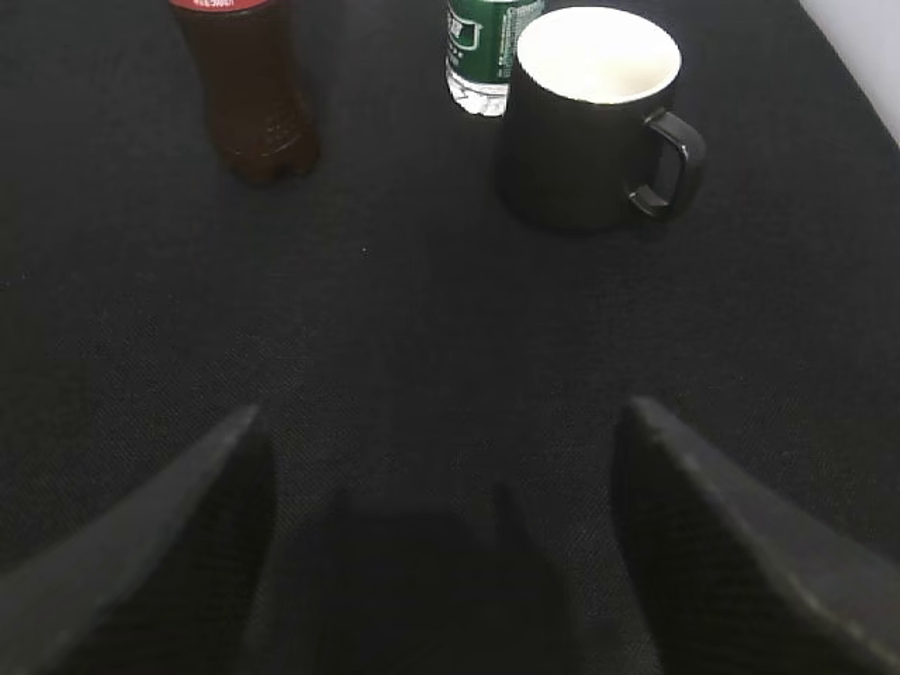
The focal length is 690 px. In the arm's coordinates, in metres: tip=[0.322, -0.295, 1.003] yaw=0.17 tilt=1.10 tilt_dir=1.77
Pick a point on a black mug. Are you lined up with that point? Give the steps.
Black mug: pixel (591, 118)
Where the gripper would land if lowered vertically: (469, 670)
Error right in the image ≈ 0.069 m
Error up in the image ≈ 0.226 m
Image right, in the arm's axes = (cos(yaw), sin(yaw)) = (cos(0.17), sin(0.17)) = (0.986, 0.169)
Image up, in the arm's axes = (-sin(yaw), cos(yaw)) = (-0.169, 0.986)
Move = error right · image right + error up · image up = 0.069 · (0.986, 0.169) + 0.226 · (-0.169, 0.986) = (0.030, 0.234) m
Goal = tip + move = (0.322, -0.295) + (0.030, 0.234) = (0.352, -0.061) m
Distance to move = √(0.030² + 0.234²) = 0.236 m
Lined up (within 0.02 m)? 0.236 ≥ 0.02, so no
